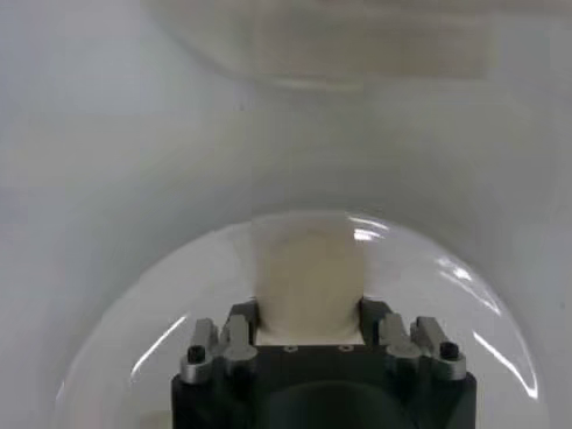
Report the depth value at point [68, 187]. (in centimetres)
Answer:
~24.1 centimeters.
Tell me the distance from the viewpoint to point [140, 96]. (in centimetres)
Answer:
~24.6 centimeters.
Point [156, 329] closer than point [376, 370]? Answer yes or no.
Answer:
No.
